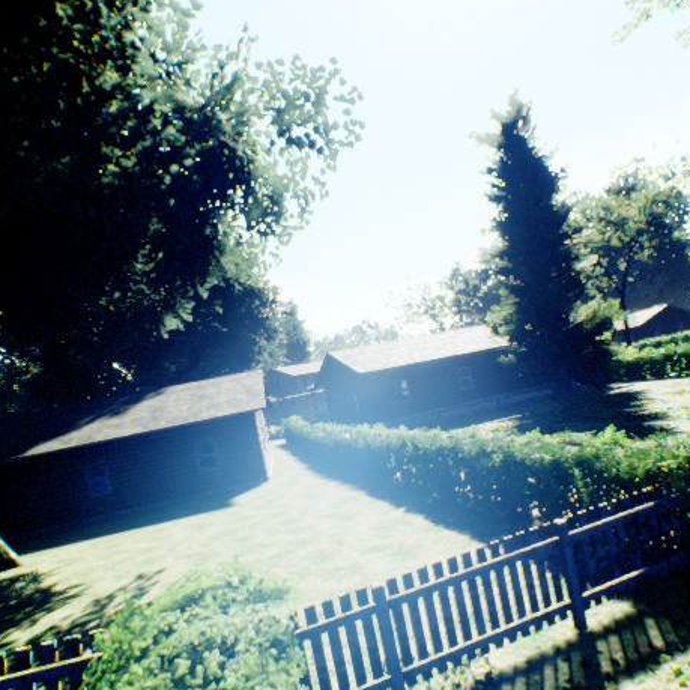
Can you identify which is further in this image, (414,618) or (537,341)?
(537,341)

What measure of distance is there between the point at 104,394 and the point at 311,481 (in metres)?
27.0

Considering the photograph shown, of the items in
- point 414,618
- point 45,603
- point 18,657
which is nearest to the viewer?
point 18,657

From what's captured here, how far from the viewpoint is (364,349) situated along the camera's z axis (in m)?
36.7

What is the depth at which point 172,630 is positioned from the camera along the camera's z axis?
3.92 m

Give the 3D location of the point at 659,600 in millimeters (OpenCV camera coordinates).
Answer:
(4144, 3379, 5929)

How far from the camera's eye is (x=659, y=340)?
61949 millimetres

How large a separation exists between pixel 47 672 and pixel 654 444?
8349 millimetres

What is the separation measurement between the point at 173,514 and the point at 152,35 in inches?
682

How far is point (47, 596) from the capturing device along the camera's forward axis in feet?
38.3

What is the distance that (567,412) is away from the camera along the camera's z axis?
83.7ft

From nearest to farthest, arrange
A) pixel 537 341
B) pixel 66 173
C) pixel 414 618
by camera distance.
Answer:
pixel 414 618
pixel 66 173
pixel 537 341

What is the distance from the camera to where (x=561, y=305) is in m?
31.2

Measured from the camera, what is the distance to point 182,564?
12.0 m

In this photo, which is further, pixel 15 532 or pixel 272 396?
pixel 272 396

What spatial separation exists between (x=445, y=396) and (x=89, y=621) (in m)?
27.3

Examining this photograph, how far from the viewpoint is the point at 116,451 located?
22.4m

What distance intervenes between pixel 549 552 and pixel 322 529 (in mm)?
7904

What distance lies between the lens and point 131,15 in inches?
472

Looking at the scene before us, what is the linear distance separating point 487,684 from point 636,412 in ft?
64.3

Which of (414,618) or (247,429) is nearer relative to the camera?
(414,618)

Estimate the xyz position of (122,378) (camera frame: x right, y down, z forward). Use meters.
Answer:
(-18.92, 3.03, 41.38)

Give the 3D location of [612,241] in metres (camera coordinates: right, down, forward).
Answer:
(31.51, -11.88, 57.31)
